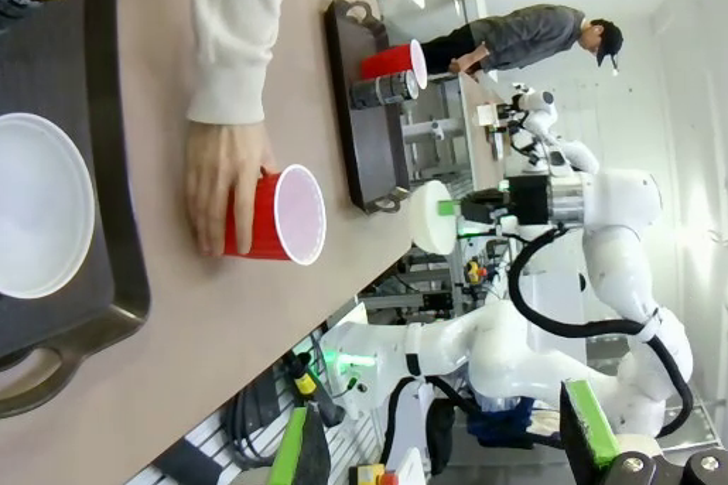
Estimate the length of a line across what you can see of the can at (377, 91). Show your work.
Physical size ~ 12.3 cm
Edges: (350, 98), (418, 83)
Apparent size = sqrt((418 - 350)**2 + (98 - 83)**2) = 70 px
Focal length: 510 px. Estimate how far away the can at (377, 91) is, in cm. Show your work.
Distance = focal length * physical size / apparent size = 510 * 12.3 / 70 = 89.6 cm
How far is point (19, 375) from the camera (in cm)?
28.3
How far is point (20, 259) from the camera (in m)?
0.285
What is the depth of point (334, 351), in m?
1.024
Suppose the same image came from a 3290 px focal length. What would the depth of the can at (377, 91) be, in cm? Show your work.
Distance = focal length * physical size / apparent size = 3290 * 12.3 / 70 = 578.1 cm
